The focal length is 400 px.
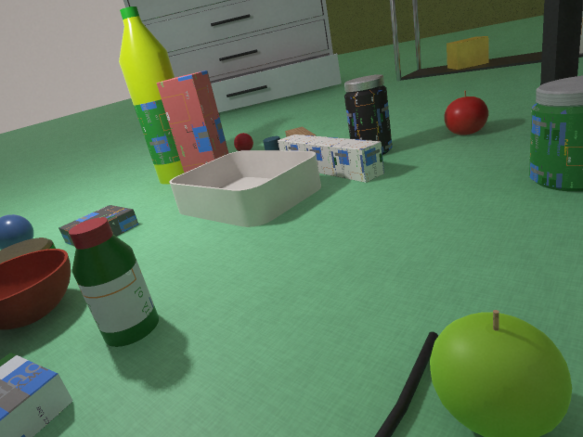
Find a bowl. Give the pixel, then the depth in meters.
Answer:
(12, 282), 0.425 meters

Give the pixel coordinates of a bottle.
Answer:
(141,82)

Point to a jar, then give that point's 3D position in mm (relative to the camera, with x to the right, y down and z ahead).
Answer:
(369,110), at (117, -166, 629)

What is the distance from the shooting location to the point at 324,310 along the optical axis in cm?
32.1

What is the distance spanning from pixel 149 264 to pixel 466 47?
1.224 metres

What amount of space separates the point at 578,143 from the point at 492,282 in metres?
0.189

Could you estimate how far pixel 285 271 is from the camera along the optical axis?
1.270ft

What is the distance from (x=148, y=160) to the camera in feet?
3.387

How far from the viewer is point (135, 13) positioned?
0.678 metres

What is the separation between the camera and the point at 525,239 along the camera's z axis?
36.2cm

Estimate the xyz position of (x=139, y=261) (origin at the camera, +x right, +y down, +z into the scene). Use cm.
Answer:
(-18.3, 5.1, 47.0)

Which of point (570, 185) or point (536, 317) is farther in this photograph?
point (570, 185)

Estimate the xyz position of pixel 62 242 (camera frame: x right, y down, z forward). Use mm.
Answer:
(-346, 36, 582)

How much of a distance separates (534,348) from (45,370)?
295mm

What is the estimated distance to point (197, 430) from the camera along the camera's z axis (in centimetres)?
23.7

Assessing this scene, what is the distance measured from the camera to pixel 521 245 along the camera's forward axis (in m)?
0.355

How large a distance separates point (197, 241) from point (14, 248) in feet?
0.790

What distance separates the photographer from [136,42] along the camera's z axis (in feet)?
2.217
